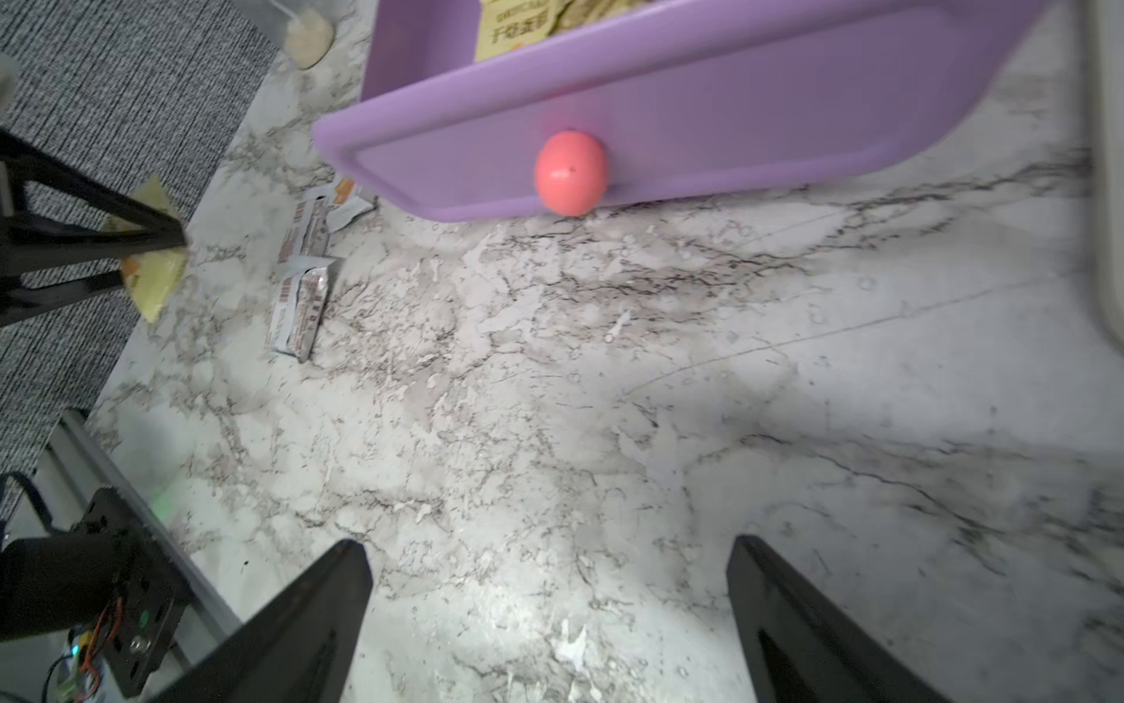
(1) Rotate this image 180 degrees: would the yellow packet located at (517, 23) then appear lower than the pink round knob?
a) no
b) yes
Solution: b
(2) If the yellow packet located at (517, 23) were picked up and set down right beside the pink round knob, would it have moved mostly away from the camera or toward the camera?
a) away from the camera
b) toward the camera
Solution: b
